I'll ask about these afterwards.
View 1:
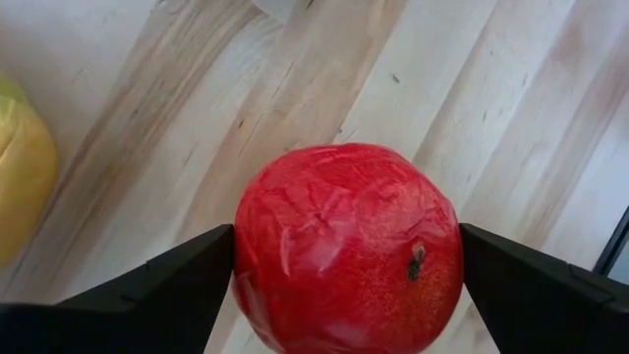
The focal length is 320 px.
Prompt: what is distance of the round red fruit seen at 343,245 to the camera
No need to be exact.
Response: 80 millimetres

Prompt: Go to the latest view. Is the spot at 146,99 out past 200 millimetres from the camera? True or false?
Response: false

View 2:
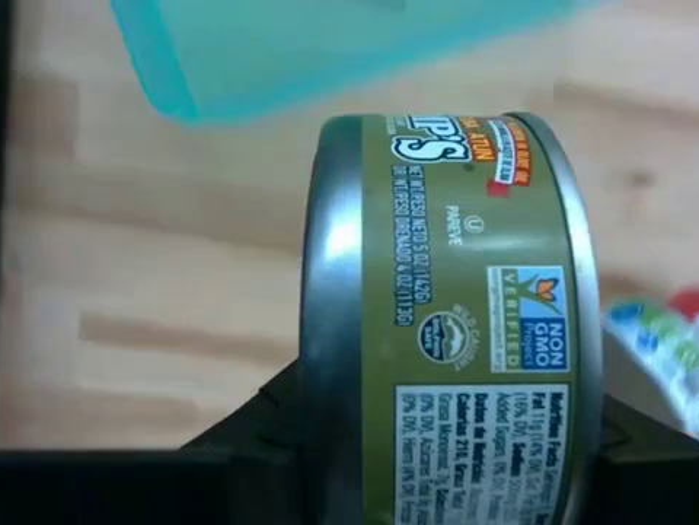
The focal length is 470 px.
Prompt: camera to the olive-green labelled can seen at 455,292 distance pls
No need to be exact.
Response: 57 millimetres

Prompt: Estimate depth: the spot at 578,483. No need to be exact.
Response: 60 millimetres

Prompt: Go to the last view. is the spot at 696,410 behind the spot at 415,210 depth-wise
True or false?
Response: true

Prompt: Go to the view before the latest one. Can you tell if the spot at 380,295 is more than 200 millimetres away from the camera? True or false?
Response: false

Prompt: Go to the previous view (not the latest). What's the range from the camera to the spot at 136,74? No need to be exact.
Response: 111 millimetres

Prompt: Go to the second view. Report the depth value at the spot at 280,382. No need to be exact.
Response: 78 millimetres

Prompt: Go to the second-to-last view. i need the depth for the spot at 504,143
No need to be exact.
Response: 169 millimetres

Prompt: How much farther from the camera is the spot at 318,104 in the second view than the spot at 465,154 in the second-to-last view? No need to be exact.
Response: 105 millimetres

